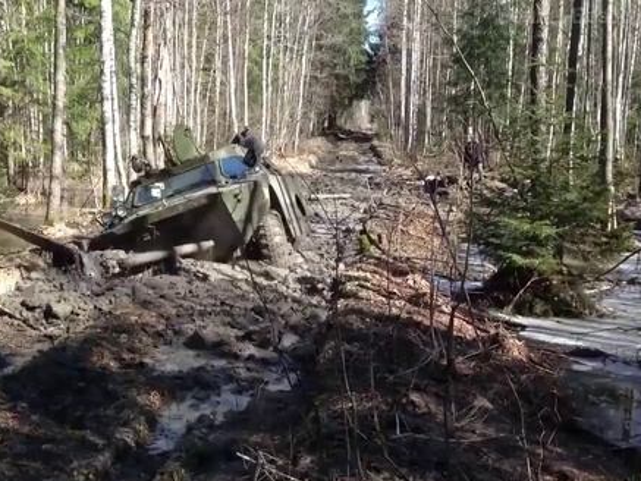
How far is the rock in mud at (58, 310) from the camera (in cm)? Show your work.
Endpoints: (43, 309), (72, 312)
Actual size ≈ 36.0 cm
Size in pixels = √((72 - 43)² + (312 - 309)²) = 29 px
Focal length ≈ 850 px
Distance = focal length × actual size / size in pixels = 850 × 36.0 / 29 = 1055.2 cm
